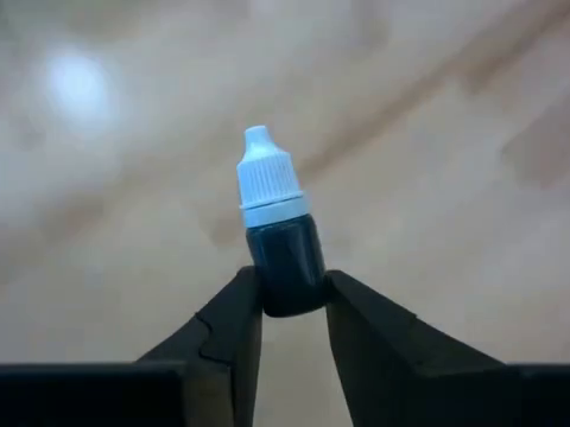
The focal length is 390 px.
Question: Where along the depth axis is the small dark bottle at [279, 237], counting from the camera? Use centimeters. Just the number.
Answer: 9.3

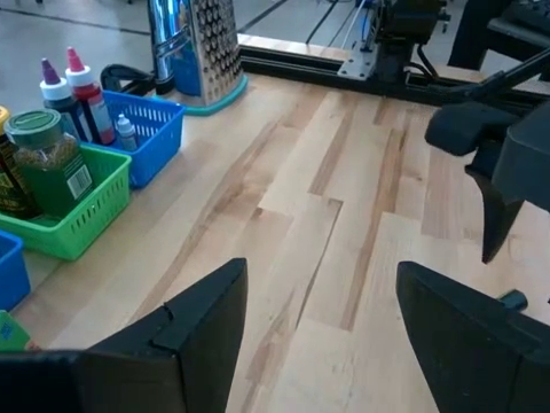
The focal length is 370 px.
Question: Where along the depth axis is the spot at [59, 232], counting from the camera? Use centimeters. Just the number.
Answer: 31.2

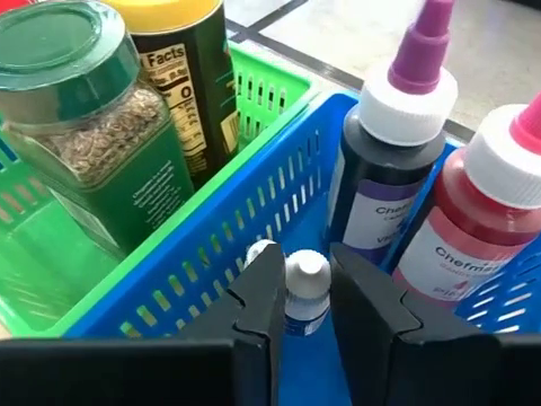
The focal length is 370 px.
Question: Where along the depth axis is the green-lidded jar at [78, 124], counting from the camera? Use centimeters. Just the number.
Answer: 10.4

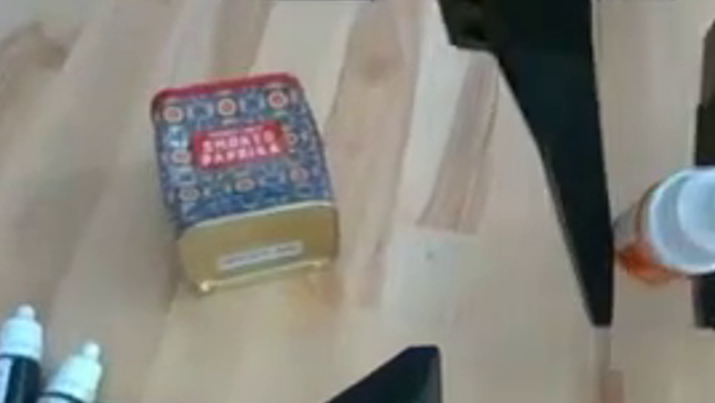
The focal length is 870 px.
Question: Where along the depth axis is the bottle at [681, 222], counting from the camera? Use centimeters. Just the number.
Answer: 13.6

